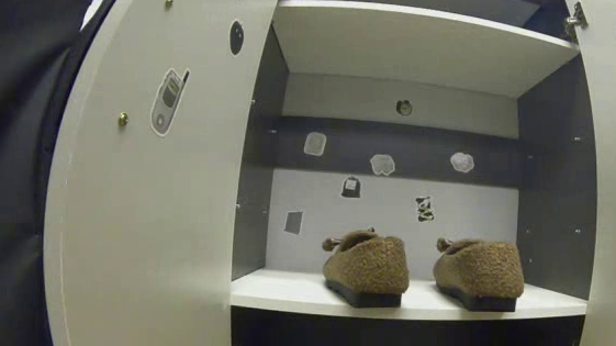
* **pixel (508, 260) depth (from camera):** 32.5 cm
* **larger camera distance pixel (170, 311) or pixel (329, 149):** Pixel (329, 149)
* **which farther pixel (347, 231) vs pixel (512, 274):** Pixel (347, 231)
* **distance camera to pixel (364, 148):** 68.8 cm
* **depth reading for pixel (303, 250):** 68.0 cm
